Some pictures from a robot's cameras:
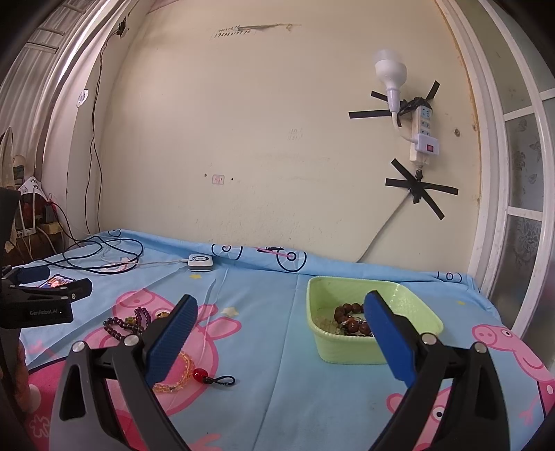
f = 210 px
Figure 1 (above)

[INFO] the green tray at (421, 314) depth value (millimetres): 238
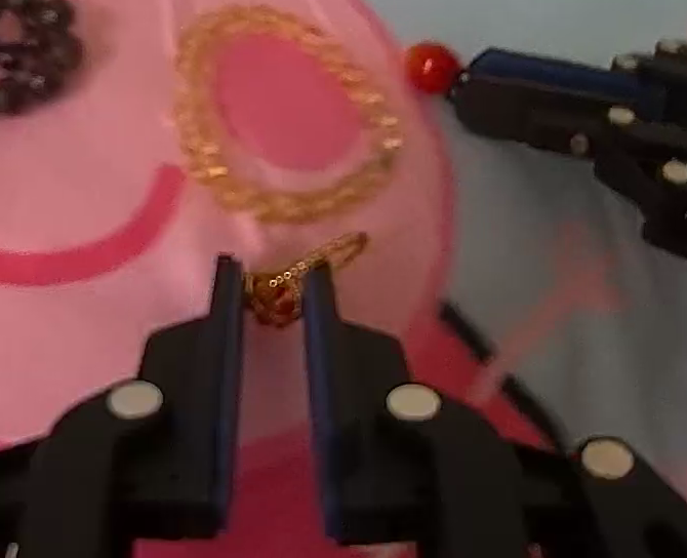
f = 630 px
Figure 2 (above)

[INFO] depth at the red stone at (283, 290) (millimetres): 134
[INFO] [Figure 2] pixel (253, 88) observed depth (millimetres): 156
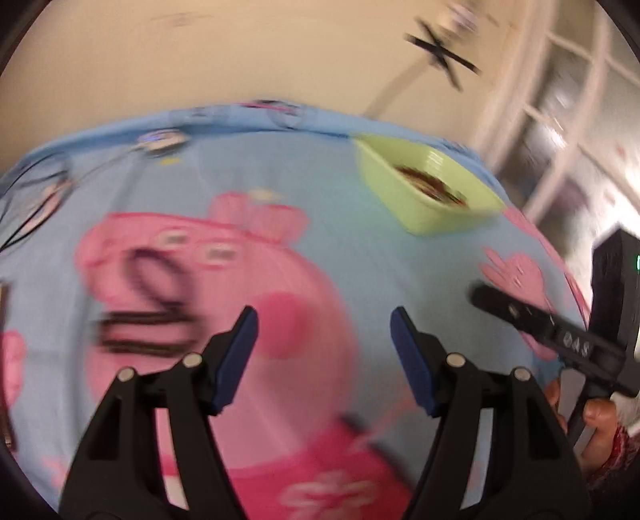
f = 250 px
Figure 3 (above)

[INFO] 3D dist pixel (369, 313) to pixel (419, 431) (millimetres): 91
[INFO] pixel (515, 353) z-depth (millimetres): 165
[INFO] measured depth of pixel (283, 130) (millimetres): 371
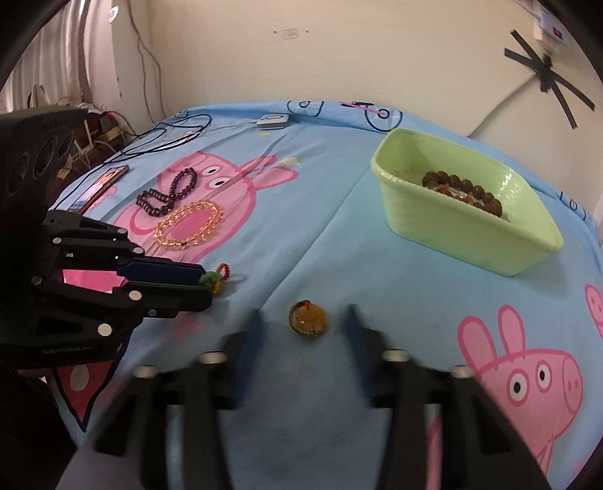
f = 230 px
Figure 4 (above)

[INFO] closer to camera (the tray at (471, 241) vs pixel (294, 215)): tray at (471, 241)
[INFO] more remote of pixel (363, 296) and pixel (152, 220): pixel (152, 220)
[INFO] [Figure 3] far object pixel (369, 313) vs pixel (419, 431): pixel (369, 313)
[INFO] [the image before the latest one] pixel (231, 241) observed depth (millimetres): 188
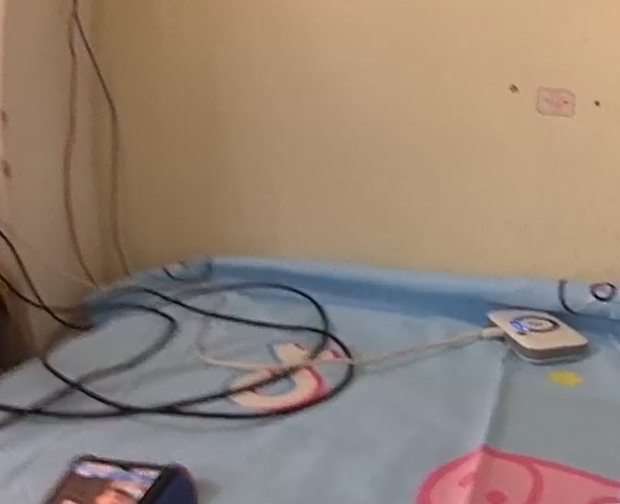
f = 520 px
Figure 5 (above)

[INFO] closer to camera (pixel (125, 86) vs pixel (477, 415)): pixel (477, 415)
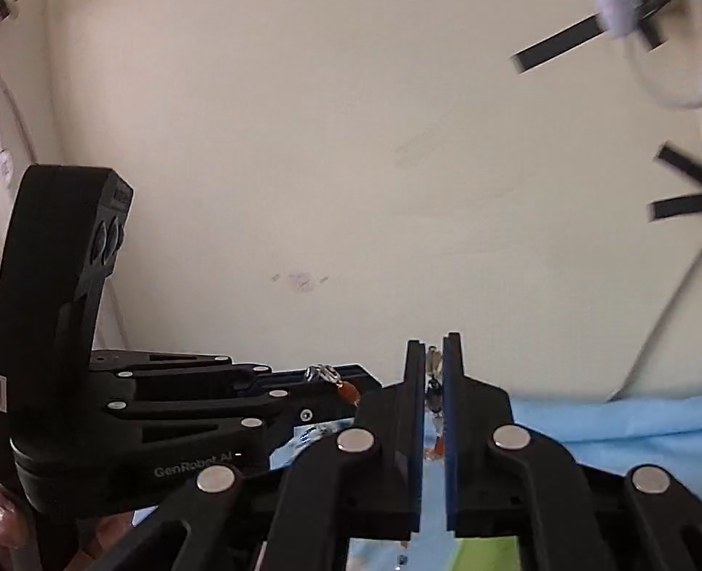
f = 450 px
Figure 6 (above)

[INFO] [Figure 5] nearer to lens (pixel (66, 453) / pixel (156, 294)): pixel (66, 453)
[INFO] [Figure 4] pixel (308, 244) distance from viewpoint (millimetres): 169
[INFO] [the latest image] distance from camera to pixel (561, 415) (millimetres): 431
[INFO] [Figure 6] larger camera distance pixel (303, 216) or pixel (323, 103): pixel (303, 216)
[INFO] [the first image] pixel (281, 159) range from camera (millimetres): 484
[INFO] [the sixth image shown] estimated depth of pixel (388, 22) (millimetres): 386
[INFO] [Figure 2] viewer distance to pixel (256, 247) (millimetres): 140
